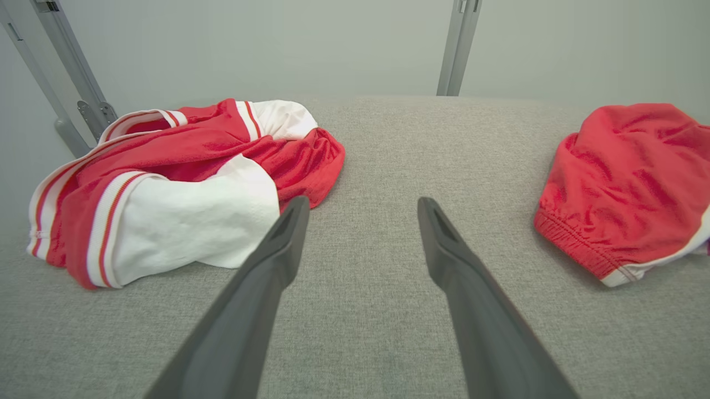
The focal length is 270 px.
Estimate the distance between the camera and point (360, 354). Use centimetres. Return JSON. Answer: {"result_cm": 16.1}
depth check: point (400, 358) vs point (340, 21), which is farther
Return JSON. Answer: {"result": "point (340, 21)"}
What depth does the camera see point (623, 132) at? Use centimetres. Return JSON. Answer: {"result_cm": 27.0}
Does point (401, 289) appear closer to the camera than point (652, 116) in this picture? Return JSON. Answer: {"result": true}
